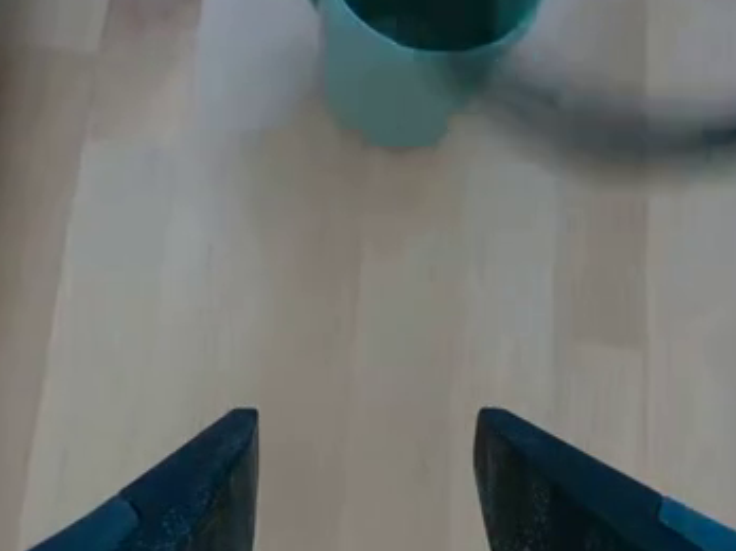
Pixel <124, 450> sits 292mm from the camera.
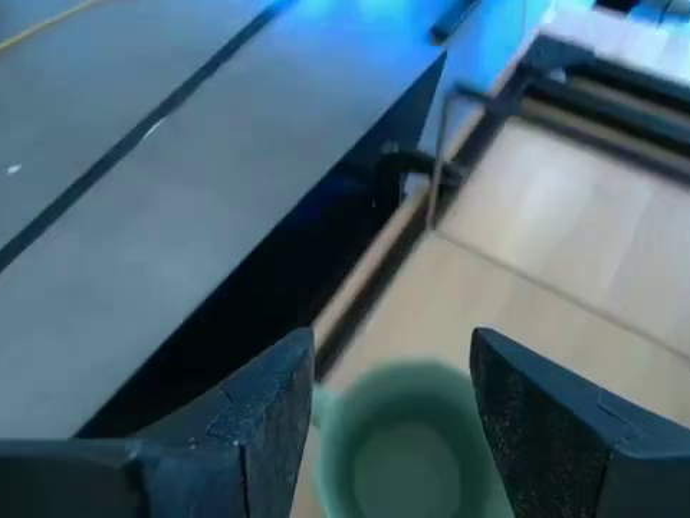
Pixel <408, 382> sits 212mm from the camera.
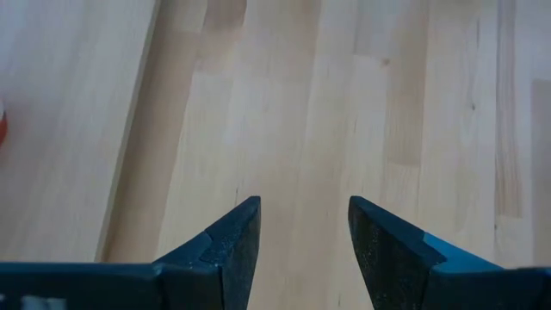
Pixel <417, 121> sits 335mm from the camera.
